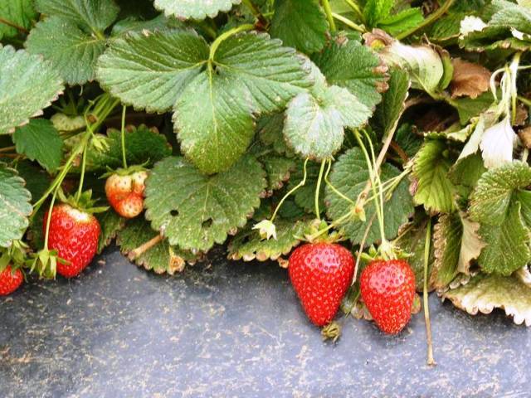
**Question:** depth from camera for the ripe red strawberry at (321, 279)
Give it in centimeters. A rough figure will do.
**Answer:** 62

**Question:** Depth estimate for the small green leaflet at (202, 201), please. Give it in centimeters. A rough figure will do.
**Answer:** 67

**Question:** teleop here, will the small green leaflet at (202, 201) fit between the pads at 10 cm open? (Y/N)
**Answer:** Y.

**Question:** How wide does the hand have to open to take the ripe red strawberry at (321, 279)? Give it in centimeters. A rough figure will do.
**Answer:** 3

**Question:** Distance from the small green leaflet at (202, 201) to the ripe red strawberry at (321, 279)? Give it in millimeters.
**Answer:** 86

